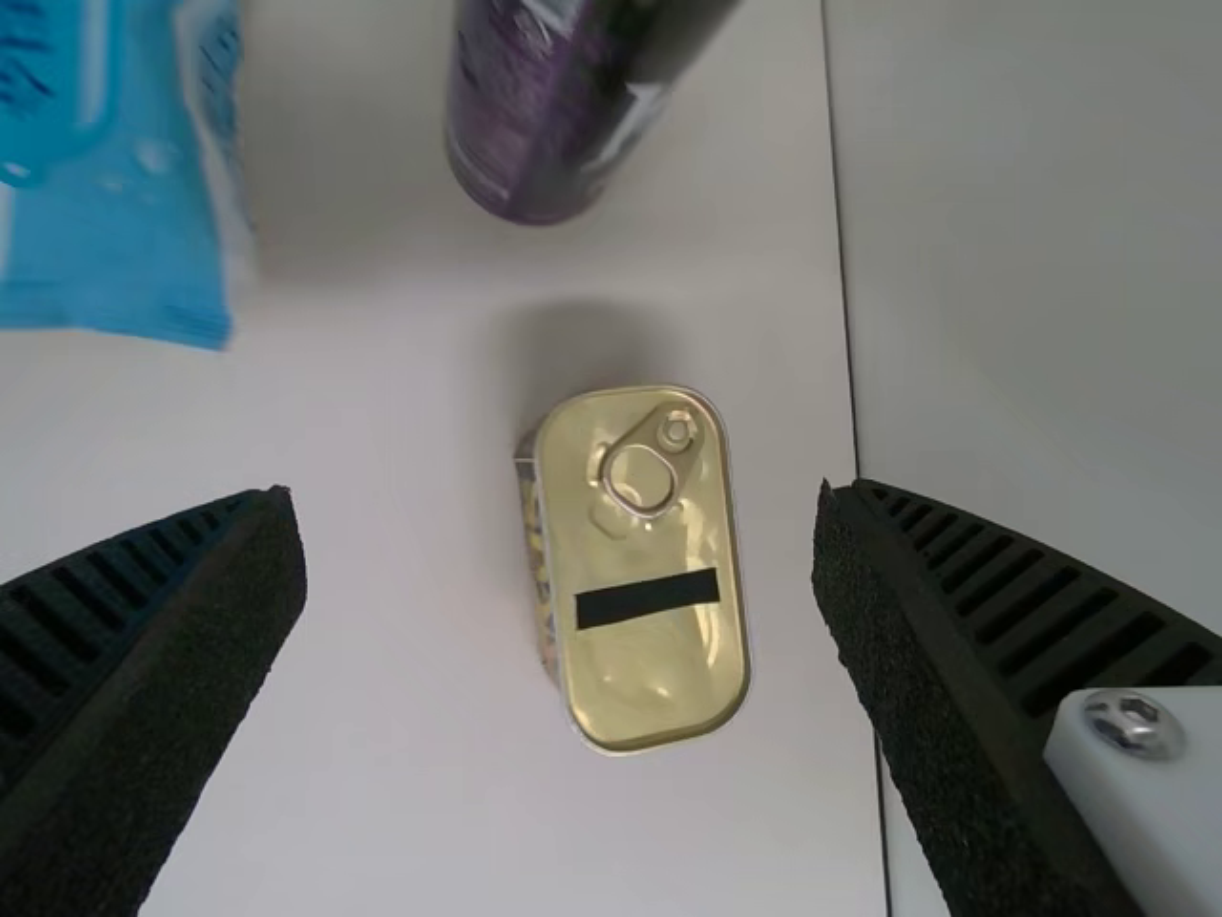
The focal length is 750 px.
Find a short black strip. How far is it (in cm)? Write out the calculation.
Pixel: (621, 602)
Endpoints: (578, 612), (717, 584)
Apparent size = sqrt((717 - 578)^2 + (612 - 584)^2) = 142 px
True size: about 3.7 cm
Distance = focal length * true size / apparent size = 750 * 3.7 / 142 = 19.5 cm
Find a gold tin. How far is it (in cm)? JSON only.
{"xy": [625, 467], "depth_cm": 19.0}
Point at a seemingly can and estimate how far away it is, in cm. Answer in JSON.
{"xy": [558, 81], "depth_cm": 15.2}
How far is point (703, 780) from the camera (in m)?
0.27
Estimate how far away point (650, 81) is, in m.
0.15
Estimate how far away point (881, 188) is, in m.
0.27
